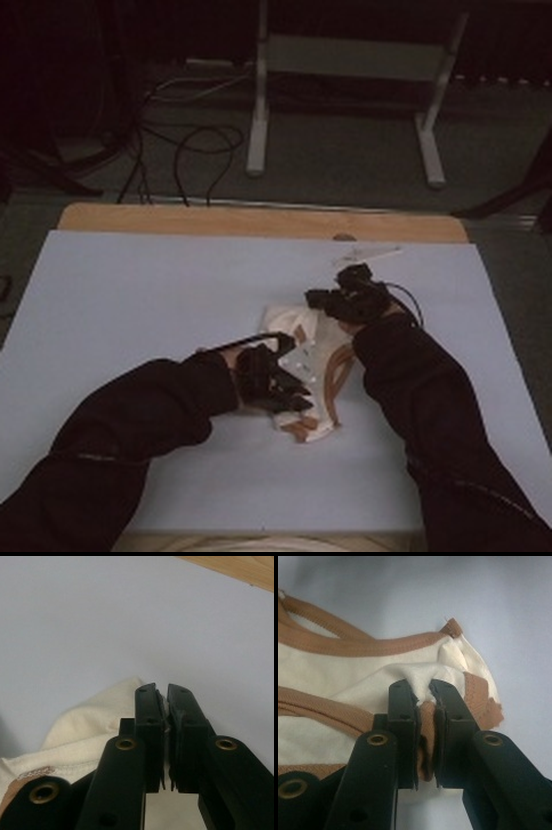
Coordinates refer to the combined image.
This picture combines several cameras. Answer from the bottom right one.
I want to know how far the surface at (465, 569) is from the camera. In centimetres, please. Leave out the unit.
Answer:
17.5
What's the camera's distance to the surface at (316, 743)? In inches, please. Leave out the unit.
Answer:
4.1
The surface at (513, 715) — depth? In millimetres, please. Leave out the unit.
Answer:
144
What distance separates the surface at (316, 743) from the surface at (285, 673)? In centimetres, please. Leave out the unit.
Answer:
6.7
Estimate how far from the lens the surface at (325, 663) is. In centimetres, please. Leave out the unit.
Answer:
15.2
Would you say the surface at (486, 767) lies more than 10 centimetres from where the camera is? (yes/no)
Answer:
No
